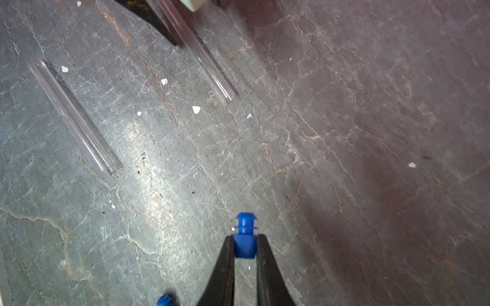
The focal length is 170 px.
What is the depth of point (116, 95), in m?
0.194
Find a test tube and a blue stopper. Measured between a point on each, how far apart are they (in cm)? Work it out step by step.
Test tube: at (106, 163), depth ≈ 18.3 cm
Blue stopper: at (245, 239), depth ≈ 8.9 cm
Offset in the image plane ≈ 15.0 cm
Depth offset = 18.3 − 8.9 = 9.4 cm
Total distance = √(offset in the image plane² + depth offset²) = √(15.0² + 9.4²) = 17.7 cm
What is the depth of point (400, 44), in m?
0.202
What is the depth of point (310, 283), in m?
0.171
